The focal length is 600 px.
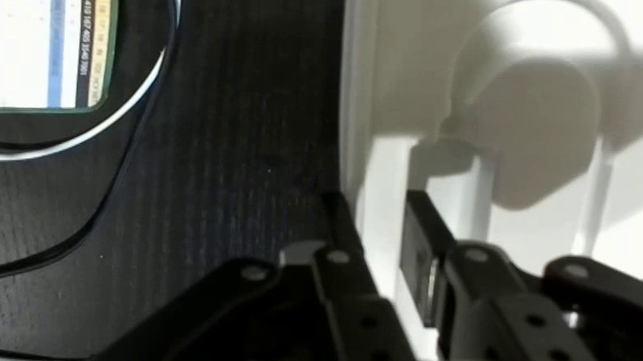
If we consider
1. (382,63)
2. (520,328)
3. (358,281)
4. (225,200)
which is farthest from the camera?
(225,200)

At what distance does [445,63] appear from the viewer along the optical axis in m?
0.177

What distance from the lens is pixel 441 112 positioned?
182 mm

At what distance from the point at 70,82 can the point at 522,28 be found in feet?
0.645

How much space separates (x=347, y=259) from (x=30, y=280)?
0.768 feet

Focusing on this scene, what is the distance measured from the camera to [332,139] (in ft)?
1.132

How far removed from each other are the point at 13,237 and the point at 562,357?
272mm

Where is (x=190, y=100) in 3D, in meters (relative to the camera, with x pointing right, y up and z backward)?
(-0.068, 0.041, -0.303)

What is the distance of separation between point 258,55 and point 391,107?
15.0 centimetres

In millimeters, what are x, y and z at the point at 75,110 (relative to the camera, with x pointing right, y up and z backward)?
(-118, 34, -278)

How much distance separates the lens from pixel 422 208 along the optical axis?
0.160 metres

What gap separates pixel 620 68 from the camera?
18.3 centimetres

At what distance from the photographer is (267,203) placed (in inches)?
13.44

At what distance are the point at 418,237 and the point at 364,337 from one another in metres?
0.061

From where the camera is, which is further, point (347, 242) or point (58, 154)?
point (58, 154)

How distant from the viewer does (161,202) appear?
0.314 metres

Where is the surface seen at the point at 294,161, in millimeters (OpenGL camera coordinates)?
(-16, 11, -339)

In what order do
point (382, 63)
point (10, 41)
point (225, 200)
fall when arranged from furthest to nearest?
point (225, 200), point (10, 41), point (382, 63)

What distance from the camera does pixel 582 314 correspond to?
0.121 m

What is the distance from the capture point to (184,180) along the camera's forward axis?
1.036ft

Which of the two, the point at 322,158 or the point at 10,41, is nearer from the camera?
the point at 10,41

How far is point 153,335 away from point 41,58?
20.4 centimetres

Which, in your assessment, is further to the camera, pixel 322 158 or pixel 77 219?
pixel 322 158
